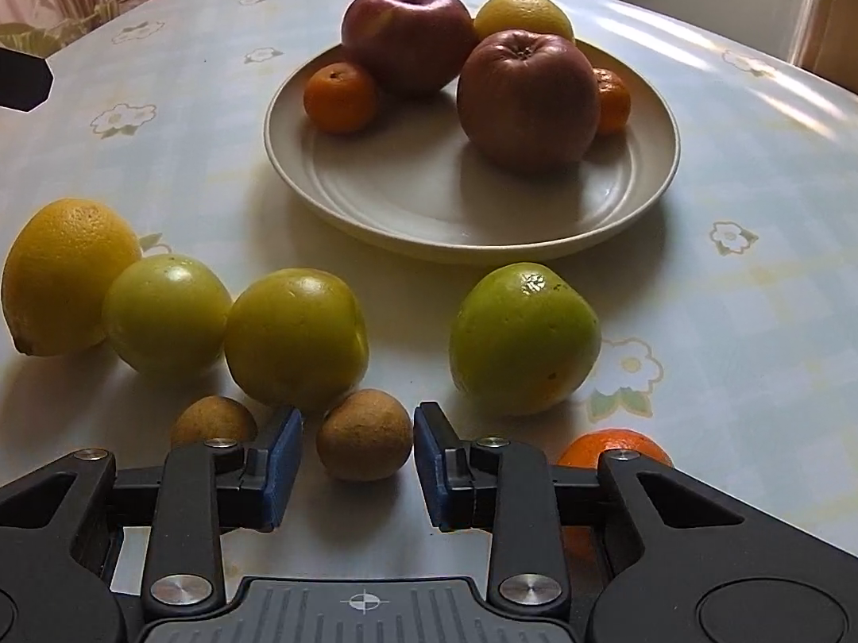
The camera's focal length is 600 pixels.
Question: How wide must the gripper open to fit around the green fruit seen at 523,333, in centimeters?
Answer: 4.4 cm.

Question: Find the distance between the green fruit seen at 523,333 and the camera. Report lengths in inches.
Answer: 6.5 in.

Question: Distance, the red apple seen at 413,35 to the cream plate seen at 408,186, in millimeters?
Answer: 77 mm.

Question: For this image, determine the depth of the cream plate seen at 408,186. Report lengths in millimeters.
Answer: 267 mm.

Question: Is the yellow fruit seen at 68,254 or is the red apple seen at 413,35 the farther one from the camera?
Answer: The red apple.

